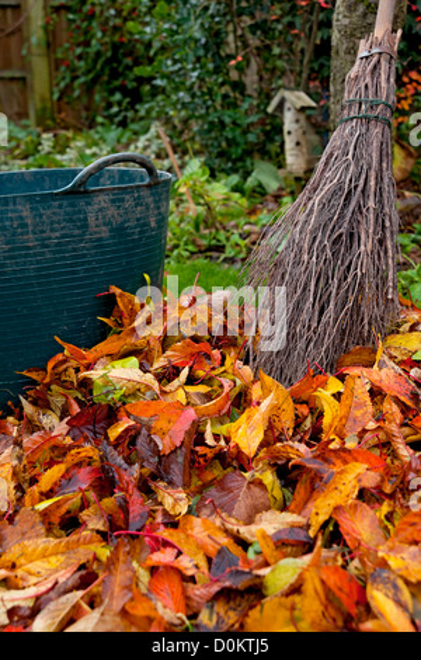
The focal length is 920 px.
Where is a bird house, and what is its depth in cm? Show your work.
Location: (296, 129)
Edge pixels: (288, 90), (305, 172)
Apparent size = sqrt((305 - 288)^2 + (172 - 90)^2) = 84 px
Actual size ≈ 24.7 cm
Depth = focal length * actual size / apparent size = 920 * 24.7 / 84 = 270.5 cm
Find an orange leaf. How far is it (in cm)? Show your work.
Location: (118, 577)
Edge pixels: (115, 612), (122, 538)
Apparent size = sqrt((122 - 115)^2 + (612 - 538)^2) = 74 px
Actual size ≈ 9.8 cm
Depth = focal length * actual size / apparent size = 920 * 9.8 / 74 = 121.8 cm
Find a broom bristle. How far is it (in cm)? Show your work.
Location: (337, 238)
Edge pixels: (295, 381), (388, 33)
Apparent size = sqrt((388 - 295)^2 + (381 - 33)^2) = 360 px
Actual size ≈ 60.6 cm
Depth = focal length * actual size / apparent size = 920 * 60.6 / 360 = 154.9 cm
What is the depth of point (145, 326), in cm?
159.2
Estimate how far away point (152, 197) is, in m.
1.607
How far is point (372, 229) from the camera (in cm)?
153.8
